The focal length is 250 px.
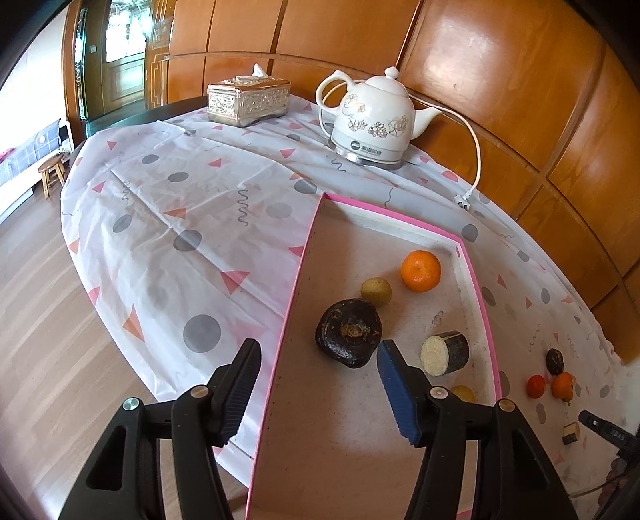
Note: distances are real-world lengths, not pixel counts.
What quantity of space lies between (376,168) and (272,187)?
19.7 cm

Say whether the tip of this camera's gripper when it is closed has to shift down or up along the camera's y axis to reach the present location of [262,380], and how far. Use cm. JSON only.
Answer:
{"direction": "down", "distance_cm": 3.6}

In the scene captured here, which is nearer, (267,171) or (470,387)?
(470,387)

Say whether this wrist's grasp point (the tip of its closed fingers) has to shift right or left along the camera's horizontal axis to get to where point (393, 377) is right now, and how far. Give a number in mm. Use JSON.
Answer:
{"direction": "right", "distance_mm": 31}

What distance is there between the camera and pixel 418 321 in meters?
0.214

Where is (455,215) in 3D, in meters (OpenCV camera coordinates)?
(0.212, -0.097, 0.329)

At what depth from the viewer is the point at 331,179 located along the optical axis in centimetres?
33.5

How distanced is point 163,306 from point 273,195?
0.612 ft

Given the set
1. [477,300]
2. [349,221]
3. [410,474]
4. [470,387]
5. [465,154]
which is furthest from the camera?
[465,154]

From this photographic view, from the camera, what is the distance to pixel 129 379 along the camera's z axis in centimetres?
15.5

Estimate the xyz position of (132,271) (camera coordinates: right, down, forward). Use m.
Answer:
(-0.176, -0.007, 0.184)

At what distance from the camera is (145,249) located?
0.649ft

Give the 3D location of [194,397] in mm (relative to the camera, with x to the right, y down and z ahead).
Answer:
(-42, 40, 68)

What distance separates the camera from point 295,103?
529 millimetres

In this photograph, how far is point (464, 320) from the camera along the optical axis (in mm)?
228

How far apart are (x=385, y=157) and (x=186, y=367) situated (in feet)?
1.418

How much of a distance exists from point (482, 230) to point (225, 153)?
0.430 m

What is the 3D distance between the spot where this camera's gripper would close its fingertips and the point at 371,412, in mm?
77

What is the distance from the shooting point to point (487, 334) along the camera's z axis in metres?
0.190

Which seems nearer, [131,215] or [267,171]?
[131,215]

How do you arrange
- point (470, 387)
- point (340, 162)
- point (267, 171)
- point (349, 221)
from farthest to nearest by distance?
point (340, 162), point (267, 171), point (349, 221), point (470, 387)

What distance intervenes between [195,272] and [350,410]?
0.552 ft

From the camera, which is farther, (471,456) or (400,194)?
(400,194)

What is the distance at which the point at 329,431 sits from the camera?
143 mm

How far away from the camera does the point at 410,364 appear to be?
7.34 inches

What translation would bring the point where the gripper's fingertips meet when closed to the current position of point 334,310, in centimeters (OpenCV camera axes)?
(1.2, -1.2, 4.2)

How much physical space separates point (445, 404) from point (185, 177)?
1.191 feet
